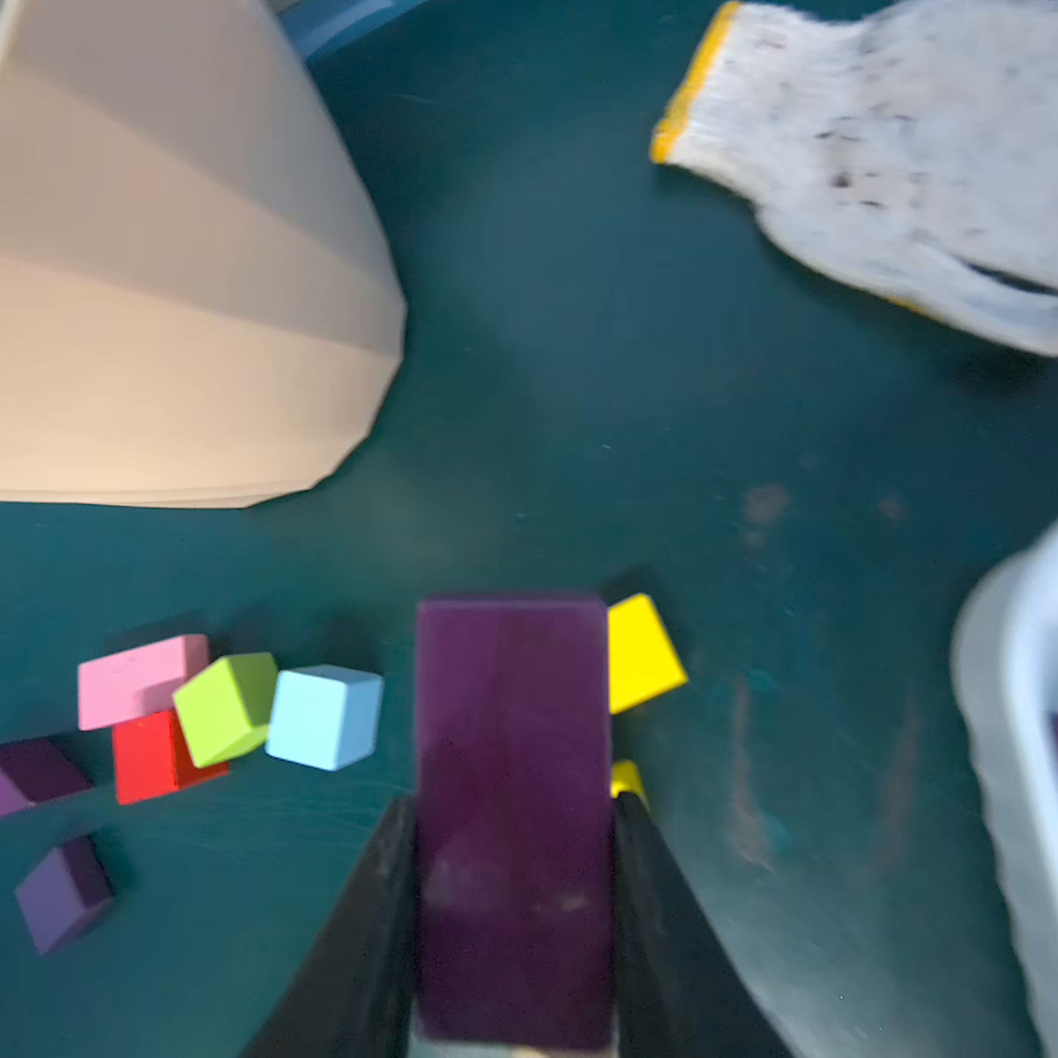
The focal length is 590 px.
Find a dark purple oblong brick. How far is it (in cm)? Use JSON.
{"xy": [512, 655], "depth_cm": 8.4}
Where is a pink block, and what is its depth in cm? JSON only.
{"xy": [130, 681], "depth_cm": 26.9}
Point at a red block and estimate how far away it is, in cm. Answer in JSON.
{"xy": [148, 743], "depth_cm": 24.3}
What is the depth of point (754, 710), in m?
0.209
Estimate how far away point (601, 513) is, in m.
0.238
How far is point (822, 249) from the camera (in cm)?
22.3
